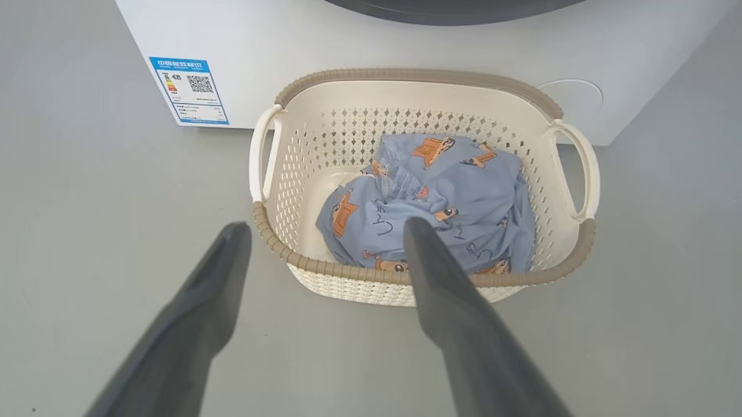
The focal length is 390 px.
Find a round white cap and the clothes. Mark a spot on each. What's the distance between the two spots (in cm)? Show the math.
Round white cap: pixel (574, 96), depth ≈ 42.0 cm
Clothes: pixel (449, 203), depth ≈ 34.4 cm
Offset across the image ≈ 19.1 cm
Depth offset = 42.0 − 34.4 = 7.6 cm
Straight-line distance = √(offset across the image² + depth offset²) = √(19.1² + 7.6²) = 20.6 cm
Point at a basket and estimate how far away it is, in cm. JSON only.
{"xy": [418, 76], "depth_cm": 39.8}
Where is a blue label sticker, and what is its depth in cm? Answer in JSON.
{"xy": [188, 90], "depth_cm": 44.8}
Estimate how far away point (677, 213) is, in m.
0.448
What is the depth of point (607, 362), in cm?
36.0
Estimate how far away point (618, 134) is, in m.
0.470
